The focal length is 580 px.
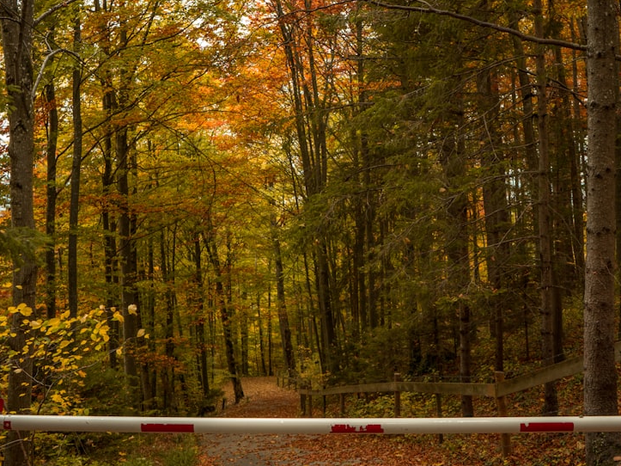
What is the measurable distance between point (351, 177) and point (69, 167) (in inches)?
319

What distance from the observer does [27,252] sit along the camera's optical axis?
20.4 ft

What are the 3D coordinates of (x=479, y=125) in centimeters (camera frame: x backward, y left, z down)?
(-1069, -315, -199)

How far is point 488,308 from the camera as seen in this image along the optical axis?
1086 centimetres

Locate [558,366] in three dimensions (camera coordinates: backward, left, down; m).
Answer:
(-8.62, -3.75, 2.02)

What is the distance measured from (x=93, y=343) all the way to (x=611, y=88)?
661 cm

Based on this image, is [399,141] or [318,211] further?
[318,211]

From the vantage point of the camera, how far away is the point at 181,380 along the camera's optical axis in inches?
1062

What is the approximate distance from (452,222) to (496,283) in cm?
158

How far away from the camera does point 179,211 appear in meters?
17.2

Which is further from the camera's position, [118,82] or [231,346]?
[231,346]

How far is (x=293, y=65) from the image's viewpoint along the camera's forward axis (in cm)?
1946

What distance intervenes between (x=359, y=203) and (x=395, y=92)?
2.66 metres

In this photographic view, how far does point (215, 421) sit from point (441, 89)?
293 inches

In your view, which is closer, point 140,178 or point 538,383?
point 538,383

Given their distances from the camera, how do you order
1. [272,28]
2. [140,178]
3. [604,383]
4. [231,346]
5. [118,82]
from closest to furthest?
[604,383] → [272,28] → [118,82] → [140,178] → [231,346]

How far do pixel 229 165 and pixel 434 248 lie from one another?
9539mm

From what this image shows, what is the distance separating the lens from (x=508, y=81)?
20598mm

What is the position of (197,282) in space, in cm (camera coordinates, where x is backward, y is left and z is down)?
(-2323, 450, 198)

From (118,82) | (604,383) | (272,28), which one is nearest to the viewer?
(604,383)

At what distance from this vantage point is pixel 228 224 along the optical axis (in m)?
23.5

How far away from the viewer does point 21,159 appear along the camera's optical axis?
24.9 feet

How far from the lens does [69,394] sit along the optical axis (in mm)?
9458
